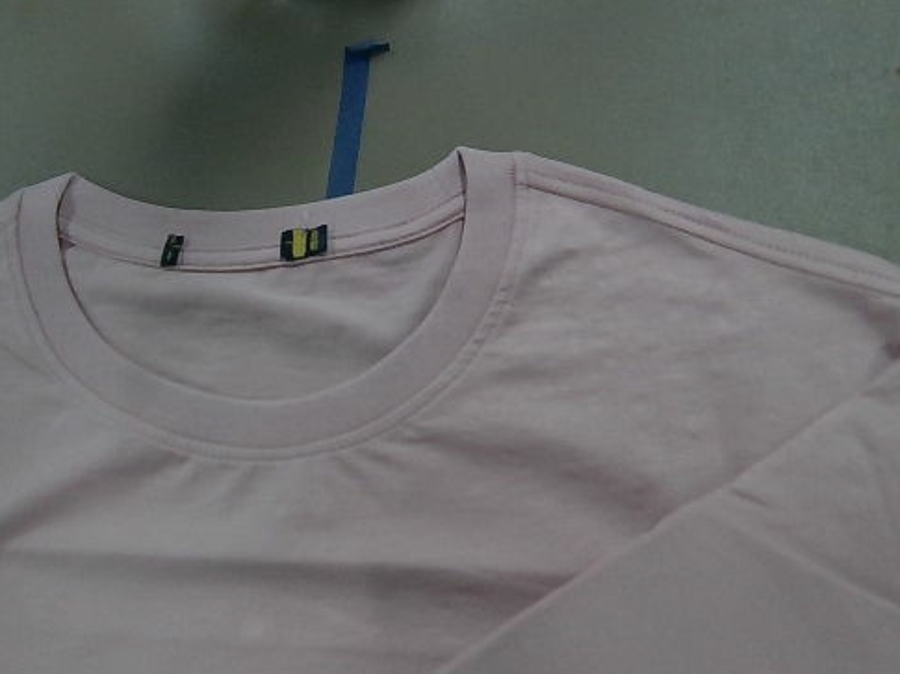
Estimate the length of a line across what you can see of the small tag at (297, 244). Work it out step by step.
Real size ≈ 1.6 cm
Edge pixels: (281, 246), (326, 241)
Apparent size = √((326 − 281)² + (246 − 241)²) = 45 px
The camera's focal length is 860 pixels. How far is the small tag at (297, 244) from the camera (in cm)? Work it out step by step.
Depth = focal length × real size / apparent size = 860 × 1.6 / 45 = 30.6 cm
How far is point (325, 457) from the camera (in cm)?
27.1
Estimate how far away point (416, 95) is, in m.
0.317
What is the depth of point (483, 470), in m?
0.259
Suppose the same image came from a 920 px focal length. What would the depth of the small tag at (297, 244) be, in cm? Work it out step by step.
Depth = focal length × real size / apparent size = 920 × 1.6 / 45 = 32.7 cm
